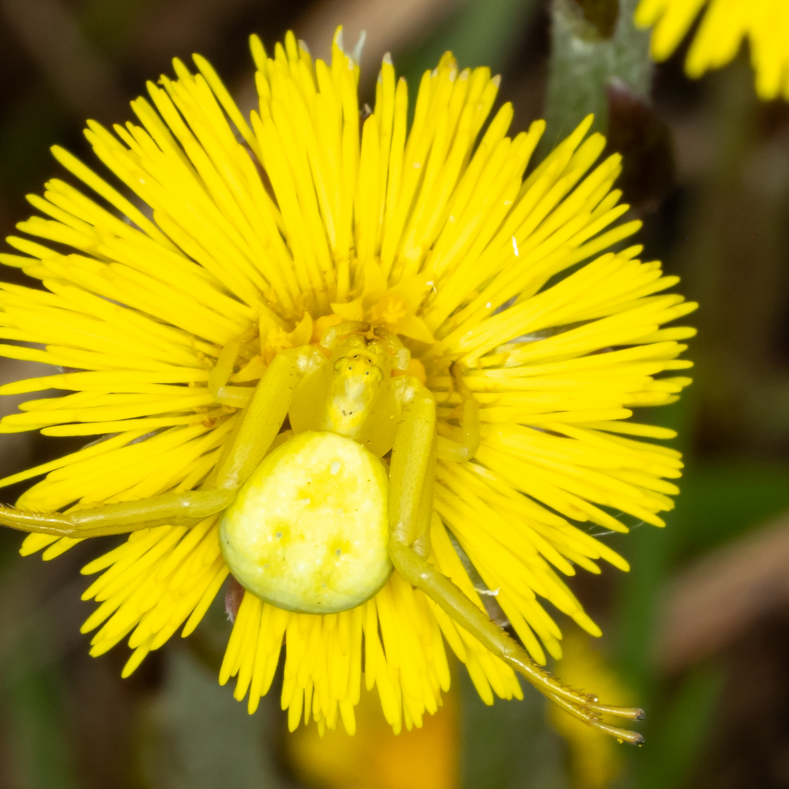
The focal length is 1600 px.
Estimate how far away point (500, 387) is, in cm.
5.1
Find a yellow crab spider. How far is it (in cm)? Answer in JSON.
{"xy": [321, 492], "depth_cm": 4.9}
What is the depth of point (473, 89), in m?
0.048
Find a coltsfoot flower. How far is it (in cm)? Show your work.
Location: (340, 378)
Edges: (31, 197), (626, 565)
Span in the image = √((626 - 31)² + (565 - 197)²) = 700 px
Physical span ≈ 2.2 cm
Distance from the camera = focal length × physical span / span in the image = 1600 × 2.2 / 700 = 5.0 cm
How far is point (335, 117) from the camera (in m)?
0.049
